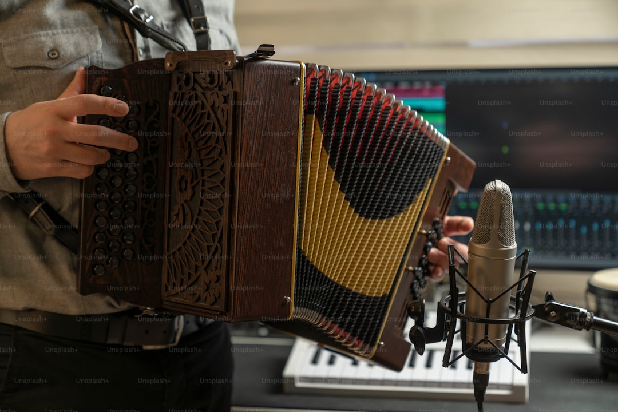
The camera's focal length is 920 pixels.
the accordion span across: 360 mm
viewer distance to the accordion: 932 mm
